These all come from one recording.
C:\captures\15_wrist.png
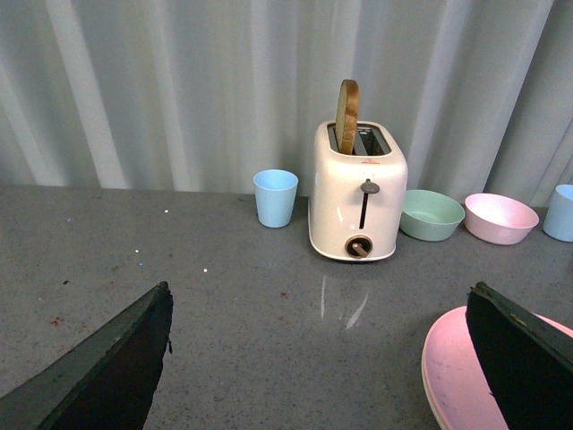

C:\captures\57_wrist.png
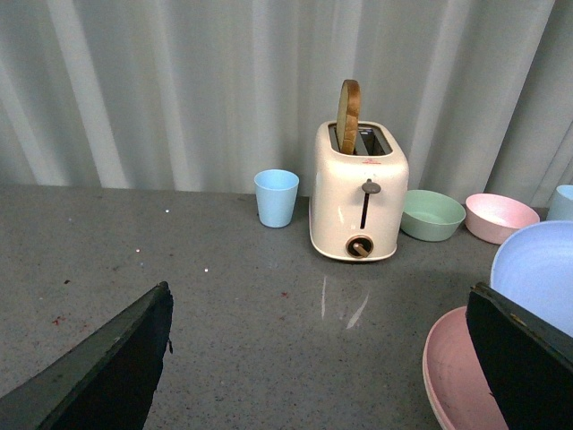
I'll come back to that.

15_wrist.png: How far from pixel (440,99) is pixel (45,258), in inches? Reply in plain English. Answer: The distance separating pixel (45,258) and pixel (440,99) is roughly 28 inches.
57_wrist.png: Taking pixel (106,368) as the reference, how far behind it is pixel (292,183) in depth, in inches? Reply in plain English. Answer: The offset in depth of pixel (292,183) relative to pixel (106,368) is 22 inches.
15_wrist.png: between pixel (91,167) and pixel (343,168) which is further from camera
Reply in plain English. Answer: Of the two, pixel (91,167) and pixel (343,168), the farther is pixel (91,167).
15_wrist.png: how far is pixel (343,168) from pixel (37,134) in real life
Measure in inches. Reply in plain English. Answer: Measured in 3D, the distance from pixel (37,134) to pixel (343,168) is 24 inches.
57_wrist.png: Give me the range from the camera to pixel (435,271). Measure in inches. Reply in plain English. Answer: From where the picture was taken, pixel (435,271) is about 22 inches away.
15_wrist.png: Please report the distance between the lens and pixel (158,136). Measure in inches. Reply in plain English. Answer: The camera's distance to pixel (158,136) comes out to 28 inches.
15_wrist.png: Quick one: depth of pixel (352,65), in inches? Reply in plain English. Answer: Seen from the camera, pixel (352,65) lies at a depth of 24 inches.
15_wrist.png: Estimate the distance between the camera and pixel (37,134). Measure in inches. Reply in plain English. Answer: Pixel (37,134) is at a depth of 27 inches.
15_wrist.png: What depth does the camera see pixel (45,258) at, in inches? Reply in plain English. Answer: From the lens, pixel (45,258) is about 22 inches away.
